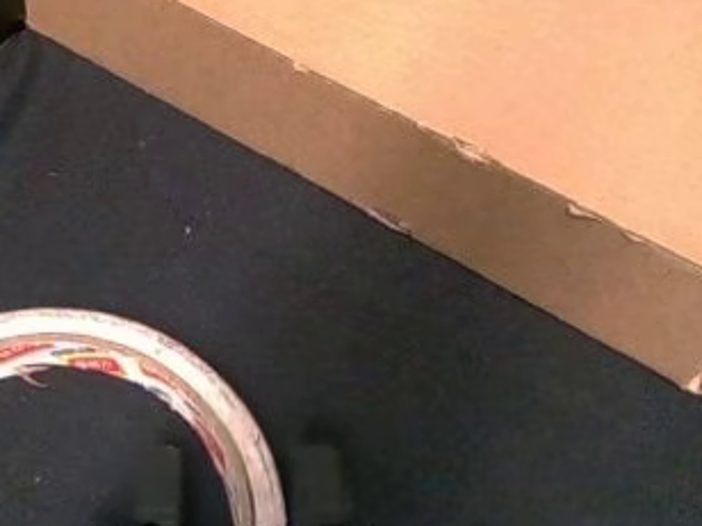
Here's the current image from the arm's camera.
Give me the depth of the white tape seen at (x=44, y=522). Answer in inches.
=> 6.9 in.
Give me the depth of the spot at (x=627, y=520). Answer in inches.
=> 7.9 in.
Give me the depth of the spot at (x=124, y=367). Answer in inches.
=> 7.6 in.
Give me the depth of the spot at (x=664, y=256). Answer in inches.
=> 7.6 in.
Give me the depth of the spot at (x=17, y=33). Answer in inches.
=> 9.4 in.
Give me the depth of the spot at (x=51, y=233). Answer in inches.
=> 8.2 in.
